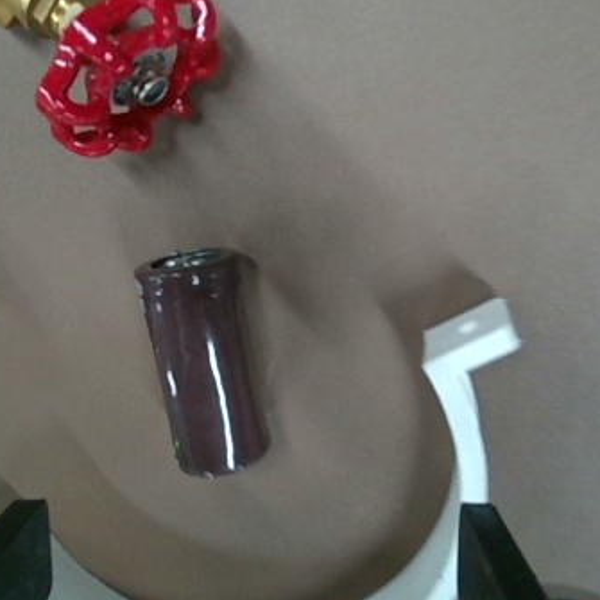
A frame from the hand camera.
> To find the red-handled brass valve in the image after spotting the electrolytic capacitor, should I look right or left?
Left
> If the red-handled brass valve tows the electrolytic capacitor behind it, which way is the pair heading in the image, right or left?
Left
